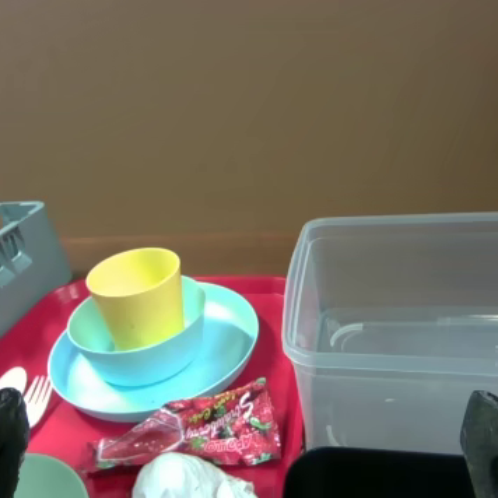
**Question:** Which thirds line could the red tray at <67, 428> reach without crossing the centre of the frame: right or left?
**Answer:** left

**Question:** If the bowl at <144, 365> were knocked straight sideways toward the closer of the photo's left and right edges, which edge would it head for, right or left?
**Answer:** left

